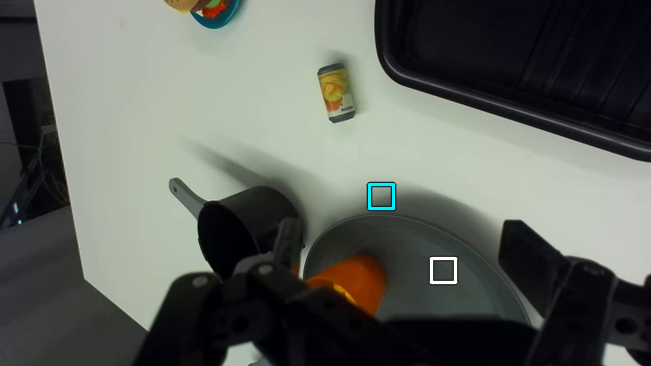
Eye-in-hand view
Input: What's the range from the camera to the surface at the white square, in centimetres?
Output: 38.5
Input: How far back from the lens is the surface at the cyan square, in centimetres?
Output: 39.4
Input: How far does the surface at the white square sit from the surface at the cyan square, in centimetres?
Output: 9.8
